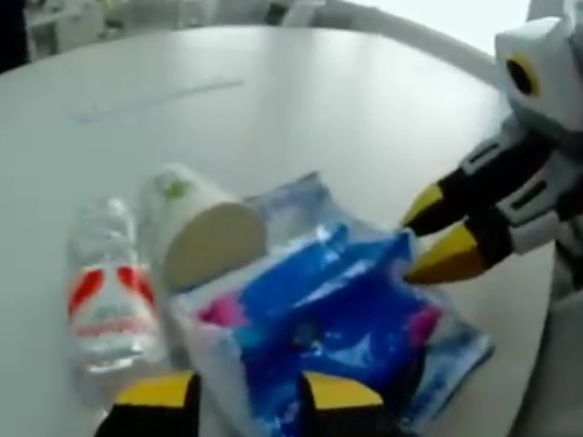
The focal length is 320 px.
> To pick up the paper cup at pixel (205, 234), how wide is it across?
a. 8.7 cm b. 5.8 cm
b
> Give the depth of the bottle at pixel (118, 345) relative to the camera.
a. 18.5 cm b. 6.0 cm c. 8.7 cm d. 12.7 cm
d
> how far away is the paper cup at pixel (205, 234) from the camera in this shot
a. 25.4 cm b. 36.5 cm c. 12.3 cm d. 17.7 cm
d
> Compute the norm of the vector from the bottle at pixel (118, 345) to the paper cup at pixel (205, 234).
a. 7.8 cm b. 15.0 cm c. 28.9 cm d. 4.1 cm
a
